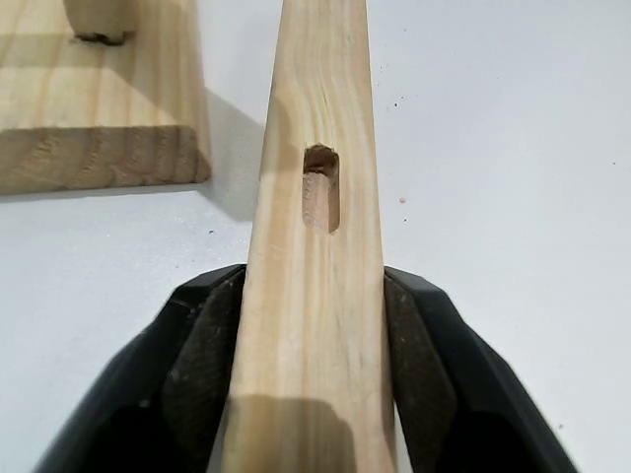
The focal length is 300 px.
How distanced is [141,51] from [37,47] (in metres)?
0.04

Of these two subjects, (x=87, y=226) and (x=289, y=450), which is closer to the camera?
(x=289, y=450)

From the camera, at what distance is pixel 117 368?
0.06m

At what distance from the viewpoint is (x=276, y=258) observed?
84 millimetres

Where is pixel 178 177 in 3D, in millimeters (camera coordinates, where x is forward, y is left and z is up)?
(119, 54, 30)

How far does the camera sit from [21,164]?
0.335 ft

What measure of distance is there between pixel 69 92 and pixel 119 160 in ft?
0.09

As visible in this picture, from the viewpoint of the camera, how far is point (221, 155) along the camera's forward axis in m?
0.13

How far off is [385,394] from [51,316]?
0.348ft

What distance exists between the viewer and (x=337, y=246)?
0.288 ft

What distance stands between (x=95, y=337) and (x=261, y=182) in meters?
0.07

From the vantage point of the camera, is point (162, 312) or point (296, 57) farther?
point (296, 57)

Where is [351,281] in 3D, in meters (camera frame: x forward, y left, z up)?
(0.084, -0.011, -0.008)

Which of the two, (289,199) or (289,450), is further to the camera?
(289,199)

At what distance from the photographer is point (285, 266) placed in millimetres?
83

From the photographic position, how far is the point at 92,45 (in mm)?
111

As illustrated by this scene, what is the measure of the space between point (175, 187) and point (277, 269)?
66 mm

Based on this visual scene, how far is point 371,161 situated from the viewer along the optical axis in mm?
101

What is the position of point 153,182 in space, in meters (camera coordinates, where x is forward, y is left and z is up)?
(0.119, 0.064, 0.028)

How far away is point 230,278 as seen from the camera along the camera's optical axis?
0.08 m

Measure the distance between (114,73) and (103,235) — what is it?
0.192ft
